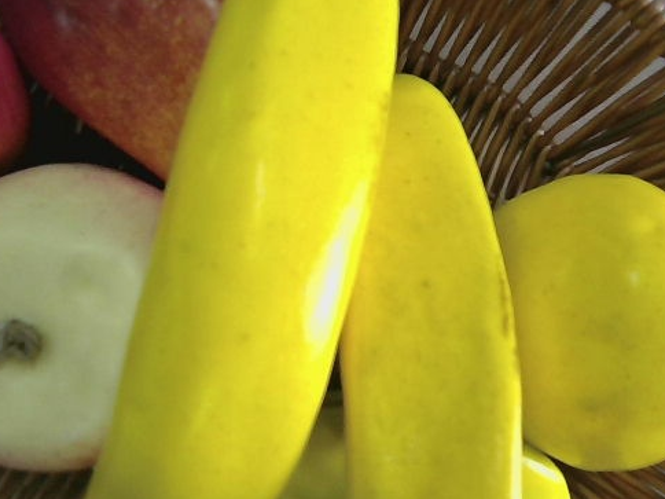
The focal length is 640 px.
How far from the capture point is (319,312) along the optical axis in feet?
0.357

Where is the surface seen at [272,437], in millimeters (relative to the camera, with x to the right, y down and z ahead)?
(-10, 31, 106)

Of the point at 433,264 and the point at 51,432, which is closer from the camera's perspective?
the point at 433,264

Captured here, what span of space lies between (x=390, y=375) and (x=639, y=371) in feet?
0.212

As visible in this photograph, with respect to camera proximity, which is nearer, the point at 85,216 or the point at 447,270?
the point at 447,270

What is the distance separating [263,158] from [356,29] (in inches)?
1.35

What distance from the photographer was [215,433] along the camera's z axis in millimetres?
103

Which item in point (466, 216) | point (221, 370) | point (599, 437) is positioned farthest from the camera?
point (599, 437)

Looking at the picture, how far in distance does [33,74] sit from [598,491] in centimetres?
20.4

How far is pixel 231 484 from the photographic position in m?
0.104

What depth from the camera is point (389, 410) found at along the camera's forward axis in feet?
0.372

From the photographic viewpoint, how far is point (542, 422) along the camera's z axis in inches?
6.01

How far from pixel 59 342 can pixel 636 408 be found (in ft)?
0.428

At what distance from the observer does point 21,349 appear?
0.467 feet

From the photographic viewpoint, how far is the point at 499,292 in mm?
121

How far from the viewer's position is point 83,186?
0.154m

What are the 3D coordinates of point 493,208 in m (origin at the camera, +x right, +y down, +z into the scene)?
(0.054, -0.014, 0.210)

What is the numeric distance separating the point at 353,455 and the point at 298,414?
0.59 inches

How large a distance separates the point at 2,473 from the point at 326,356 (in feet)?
0.477

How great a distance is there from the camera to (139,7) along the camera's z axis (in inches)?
6.05

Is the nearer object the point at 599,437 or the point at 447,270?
the point at 447,270

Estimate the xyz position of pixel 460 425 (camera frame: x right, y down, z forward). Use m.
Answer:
(0.023, 0.031, 0.111)

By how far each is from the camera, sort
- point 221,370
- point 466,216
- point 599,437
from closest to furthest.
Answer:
1. point 221,370
2. point 466,216
3. point 599,437
